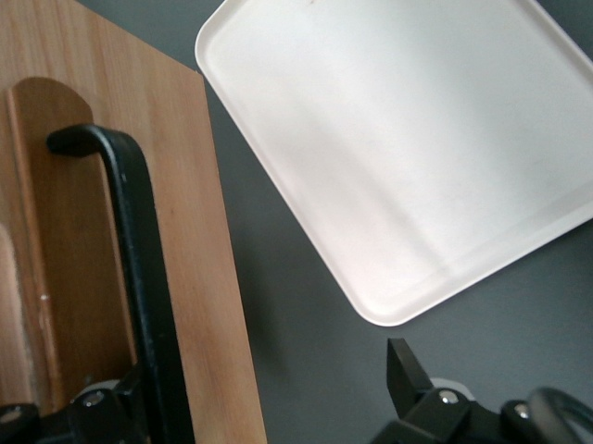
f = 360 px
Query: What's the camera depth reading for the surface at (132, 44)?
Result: 0.191 meters
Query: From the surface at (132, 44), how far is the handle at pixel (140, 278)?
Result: 0.140 meters
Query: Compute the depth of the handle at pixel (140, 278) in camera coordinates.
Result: 0.120 meters
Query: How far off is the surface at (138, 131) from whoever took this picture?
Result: 0.182 meters
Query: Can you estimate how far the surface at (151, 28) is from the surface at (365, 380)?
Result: 0.479 meters
